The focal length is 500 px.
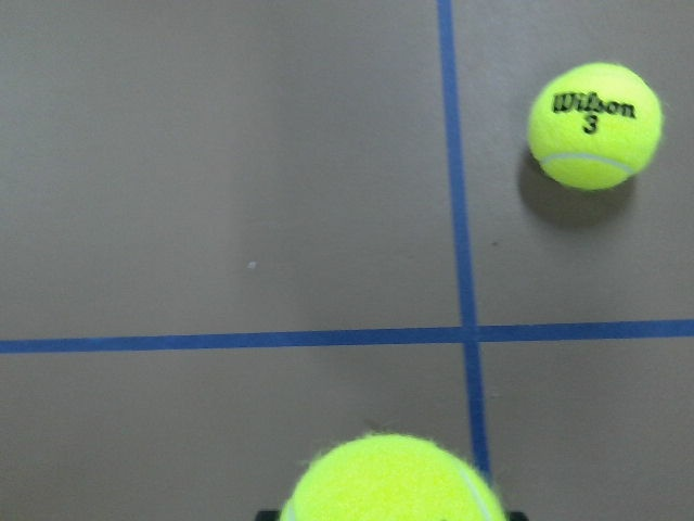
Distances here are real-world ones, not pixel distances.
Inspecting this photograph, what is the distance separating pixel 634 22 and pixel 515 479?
30.6 centimetres

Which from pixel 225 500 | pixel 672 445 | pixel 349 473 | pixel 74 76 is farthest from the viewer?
pixel 74 76

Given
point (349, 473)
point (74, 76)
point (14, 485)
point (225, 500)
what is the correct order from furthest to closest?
point (74, 76)
point (14, 485)
point (225, 500)
point (349, 473)

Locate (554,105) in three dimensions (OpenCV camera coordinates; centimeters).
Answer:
(11.5, -8.5, 27.6)

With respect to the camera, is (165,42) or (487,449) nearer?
(487,449)

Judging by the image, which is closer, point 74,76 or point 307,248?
point 307,248

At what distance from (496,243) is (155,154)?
263mm

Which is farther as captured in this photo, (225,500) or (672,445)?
(225,500)

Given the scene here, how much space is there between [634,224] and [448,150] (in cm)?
12.6

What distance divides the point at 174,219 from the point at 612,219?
11.89 inches

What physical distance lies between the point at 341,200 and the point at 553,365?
174mm

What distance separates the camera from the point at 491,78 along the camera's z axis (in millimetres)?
345

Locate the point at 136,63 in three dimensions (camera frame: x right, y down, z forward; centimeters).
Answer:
(-17.2, -15.9, 40.7)

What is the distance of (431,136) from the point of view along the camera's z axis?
0.347m

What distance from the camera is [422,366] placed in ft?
1.053

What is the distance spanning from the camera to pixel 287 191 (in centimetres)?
36.1

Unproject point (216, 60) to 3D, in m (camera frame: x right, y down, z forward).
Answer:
(-0.103, -0.156, 0.392)

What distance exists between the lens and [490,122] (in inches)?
13.38

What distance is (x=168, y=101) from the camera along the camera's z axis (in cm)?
39.4

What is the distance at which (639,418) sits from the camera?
292 mm

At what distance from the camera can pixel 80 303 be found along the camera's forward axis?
0.378 m

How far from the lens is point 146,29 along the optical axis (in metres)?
0.411

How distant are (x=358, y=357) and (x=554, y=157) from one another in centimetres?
17.1
